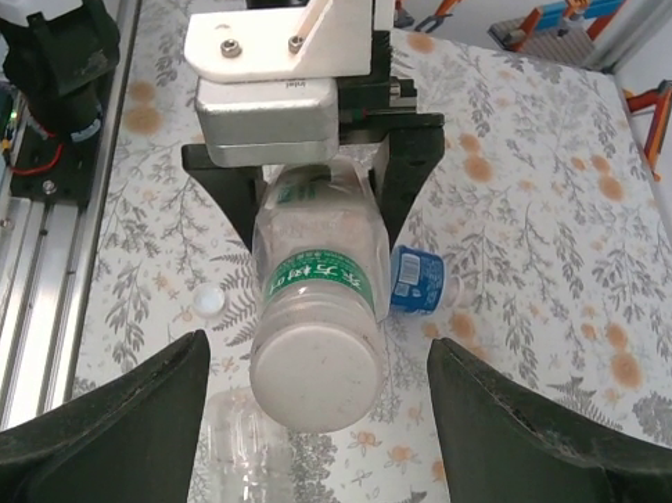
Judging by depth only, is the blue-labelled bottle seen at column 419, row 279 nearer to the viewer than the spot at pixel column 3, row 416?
nope

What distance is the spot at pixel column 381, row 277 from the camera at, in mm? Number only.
228

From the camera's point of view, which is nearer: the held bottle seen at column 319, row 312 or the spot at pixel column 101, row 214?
held bottle seen at column 319, row 312

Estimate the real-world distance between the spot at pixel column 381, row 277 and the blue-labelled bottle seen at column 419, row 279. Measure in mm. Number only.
301

